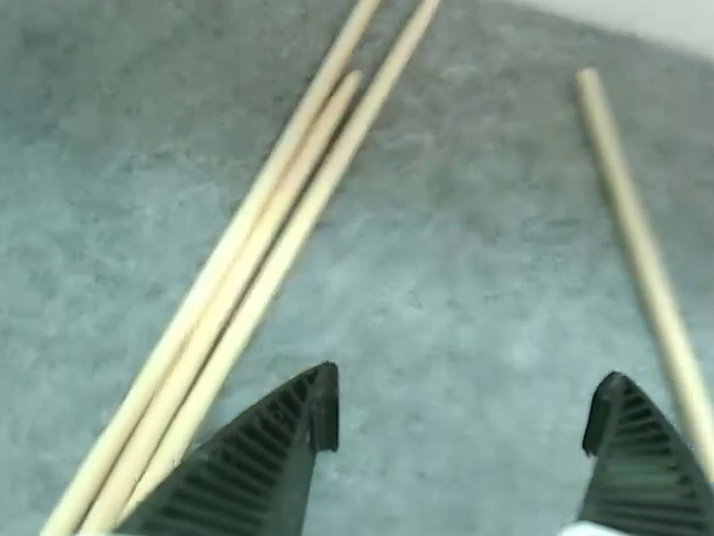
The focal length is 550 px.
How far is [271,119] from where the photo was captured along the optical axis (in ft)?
0.67

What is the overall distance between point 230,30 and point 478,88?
10.1 cm

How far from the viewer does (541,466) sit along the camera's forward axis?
0.17 m

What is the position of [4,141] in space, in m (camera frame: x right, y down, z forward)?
(-0.119, -0.043, 0.186)

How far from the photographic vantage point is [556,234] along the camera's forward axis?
20.4cm

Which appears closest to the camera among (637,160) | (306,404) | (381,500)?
(306,404)

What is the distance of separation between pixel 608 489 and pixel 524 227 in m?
0.13

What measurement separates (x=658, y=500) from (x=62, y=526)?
0.14 m

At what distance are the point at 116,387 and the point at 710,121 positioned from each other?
253 mm

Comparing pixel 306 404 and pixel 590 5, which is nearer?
pixel 306 404

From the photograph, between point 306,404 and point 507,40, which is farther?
point 507,40

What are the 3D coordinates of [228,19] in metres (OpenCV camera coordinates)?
(-0.050, -0.097, 0.215)

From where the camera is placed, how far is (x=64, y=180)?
18.4cm

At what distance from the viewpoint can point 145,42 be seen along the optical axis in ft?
0.68

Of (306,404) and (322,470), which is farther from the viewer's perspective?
(322,470)

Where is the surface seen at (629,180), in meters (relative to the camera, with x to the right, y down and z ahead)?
(0.106, -0.034, 0.212)

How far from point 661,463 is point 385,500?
84mm

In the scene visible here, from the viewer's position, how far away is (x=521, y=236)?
201mm

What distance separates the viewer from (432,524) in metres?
0.15

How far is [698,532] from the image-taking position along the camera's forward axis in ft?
0.25

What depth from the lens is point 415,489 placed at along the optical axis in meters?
0.16

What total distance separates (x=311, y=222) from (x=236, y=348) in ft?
0.16

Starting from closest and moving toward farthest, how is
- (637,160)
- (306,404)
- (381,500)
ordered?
(306,404), (381,500), (637,160)
